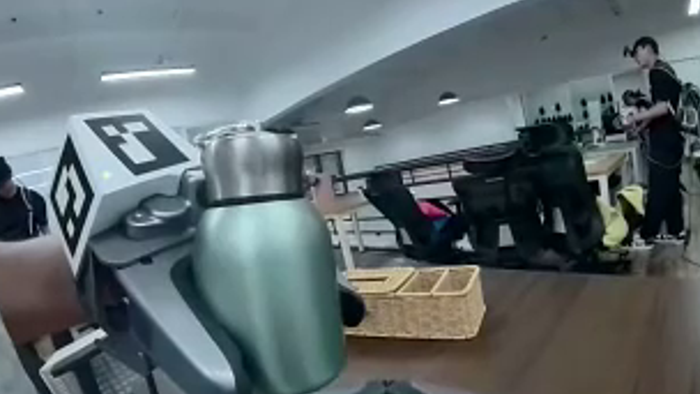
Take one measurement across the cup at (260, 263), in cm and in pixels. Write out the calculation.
Real size ~ 6.5 cm
Endpoints: (195, 280), (329, 246)
Apparent size = sqrt((329 - 195)**2 + (280 - 246)**2) = 138 px
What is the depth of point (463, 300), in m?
0.58
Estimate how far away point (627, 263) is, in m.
2.38
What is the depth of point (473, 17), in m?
2.84
